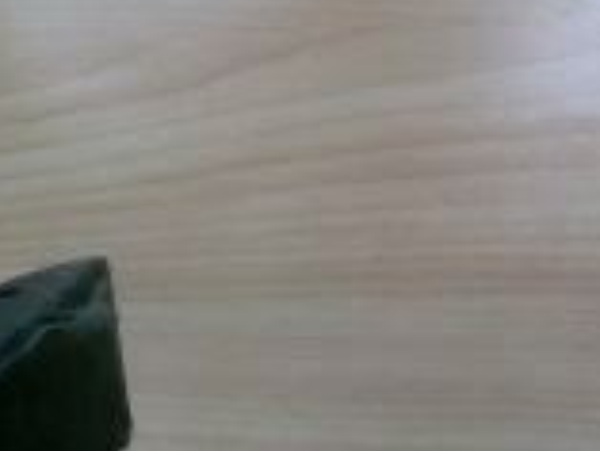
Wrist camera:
What is the Euclidean distance between point <277, 426> and point <231, 315>? Measure in inches. Leave out the unit. 1.0
What distance is there between point <200, 59> and point <196, 181>? Measure in inches. Leave out the unit. 1.8
Could you estimate how far point <376, 28> is from the camera? Measure in inches. Leave out the unit. 8.3
does the camera sit more than 4 inches from point <277, 426> Yes
What's the depth of point <231, 315> in this frame? Measure in inches. Leave out the unit. 6.2
Need depth of point <200, 235> from the camera. Measure in inches. Leave out the unit. 6.8
